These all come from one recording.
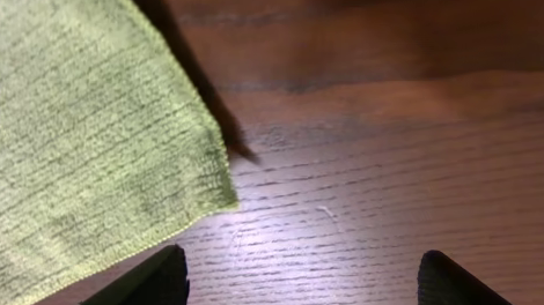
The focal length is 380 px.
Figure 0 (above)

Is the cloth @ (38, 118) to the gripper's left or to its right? left
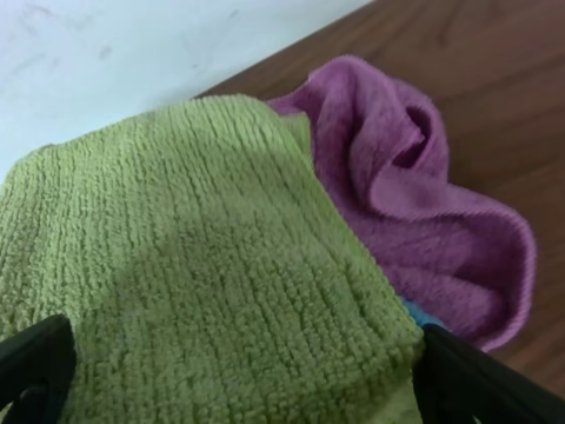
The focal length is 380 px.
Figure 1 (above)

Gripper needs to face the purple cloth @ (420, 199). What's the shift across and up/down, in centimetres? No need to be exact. 8 right / 0 up
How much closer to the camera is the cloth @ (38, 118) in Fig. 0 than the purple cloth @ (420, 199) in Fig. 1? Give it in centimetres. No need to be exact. 2
